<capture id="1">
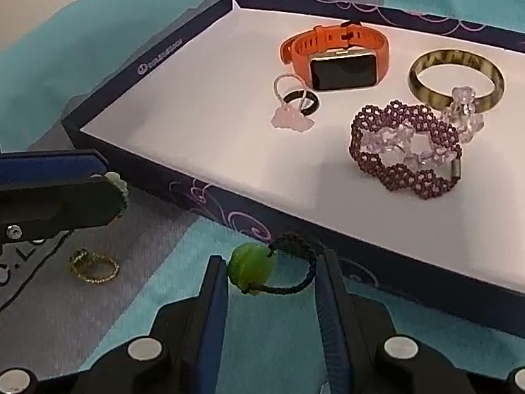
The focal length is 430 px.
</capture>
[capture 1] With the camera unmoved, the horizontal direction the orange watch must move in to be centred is left.
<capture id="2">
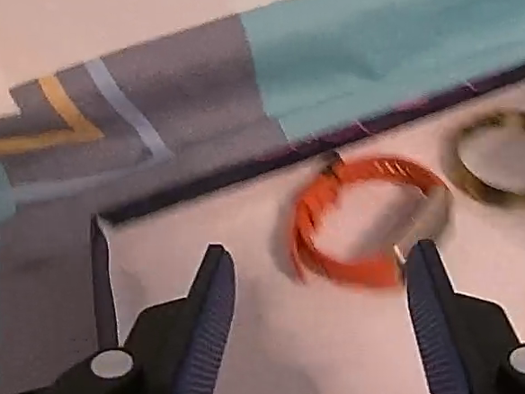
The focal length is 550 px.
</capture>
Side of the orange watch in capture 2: right.
